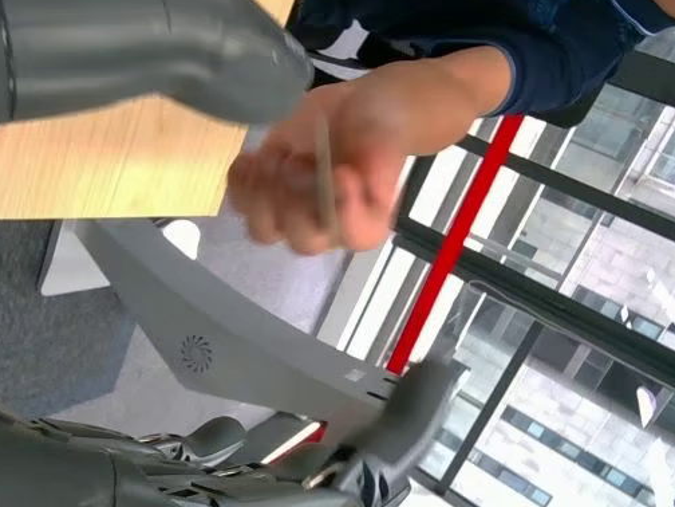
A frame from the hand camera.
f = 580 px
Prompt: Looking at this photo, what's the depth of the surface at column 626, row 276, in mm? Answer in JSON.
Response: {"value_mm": 3368}

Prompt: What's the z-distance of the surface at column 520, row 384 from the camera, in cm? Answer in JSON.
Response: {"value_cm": 380.3}

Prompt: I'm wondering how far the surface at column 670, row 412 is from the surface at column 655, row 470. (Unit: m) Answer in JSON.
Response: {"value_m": 0.370}

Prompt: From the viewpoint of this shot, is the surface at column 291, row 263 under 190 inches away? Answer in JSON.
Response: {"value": true}

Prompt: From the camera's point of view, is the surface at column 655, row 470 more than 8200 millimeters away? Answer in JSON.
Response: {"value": false}

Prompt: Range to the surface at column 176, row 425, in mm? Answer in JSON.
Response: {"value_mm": 2641}

